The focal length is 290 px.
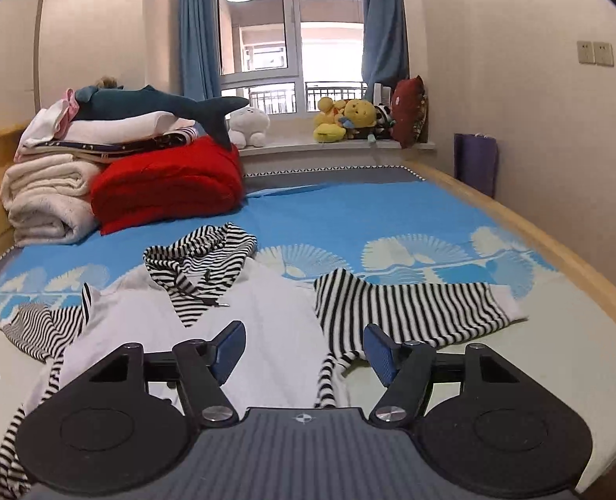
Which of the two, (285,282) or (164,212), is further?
(164,212)

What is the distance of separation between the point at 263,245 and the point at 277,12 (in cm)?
217.5

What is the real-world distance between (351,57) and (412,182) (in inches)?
57.83

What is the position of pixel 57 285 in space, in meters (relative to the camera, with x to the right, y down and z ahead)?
(-0.750, 0.099, 0.635)

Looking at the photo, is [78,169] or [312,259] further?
[78,169]

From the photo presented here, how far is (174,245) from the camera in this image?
0.762m

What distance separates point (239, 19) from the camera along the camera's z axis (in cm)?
180.0

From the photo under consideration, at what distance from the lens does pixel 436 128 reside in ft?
4.621

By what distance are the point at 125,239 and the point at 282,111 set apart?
177.1 cm

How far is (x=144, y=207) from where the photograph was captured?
957 millimetres

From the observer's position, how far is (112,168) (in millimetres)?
901

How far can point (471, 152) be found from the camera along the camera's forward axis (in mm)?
1223

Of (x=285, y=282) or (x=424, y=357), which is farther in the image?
(x=285, y=282)

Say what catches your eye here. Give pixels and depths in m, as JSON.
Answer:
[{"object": "bed", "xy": [386, 208], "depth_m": 0.959}]

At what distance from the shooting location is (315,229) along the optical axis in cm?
84.7

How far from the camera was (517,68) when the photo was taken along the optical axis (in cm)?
89.9

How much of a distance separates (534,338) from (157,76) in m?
1.998

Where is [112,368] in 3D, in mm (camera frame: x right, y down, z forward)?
(-59, 35, 69)
